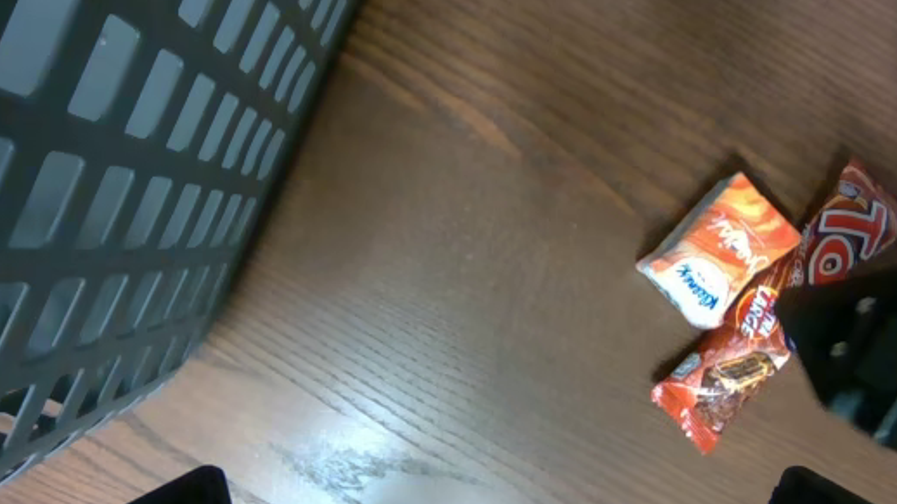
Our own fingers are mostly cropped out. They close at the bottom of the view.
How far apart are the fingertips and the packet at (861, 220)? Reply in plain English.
Distance from the claw tips to the packet at (861, 220) is estimated at 29.6 cm.

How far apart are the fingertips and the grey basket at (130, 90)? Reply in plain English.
Distance from the claw tips to the grey basket at (130, 90) is estimated at 14.4 cm.

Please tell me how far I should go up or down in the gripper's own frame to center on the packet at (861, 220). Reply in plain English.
The gripper's vertical error to the packet at (861, 220), expressed in its own frame, is 2.2 cm down.

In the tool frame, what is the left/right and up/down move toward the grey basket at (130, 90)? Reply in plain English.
The alignment correction needed for the grey basket at (130, 90) in the tool frame is 9.8 cm to the left and 5.6 cm up.

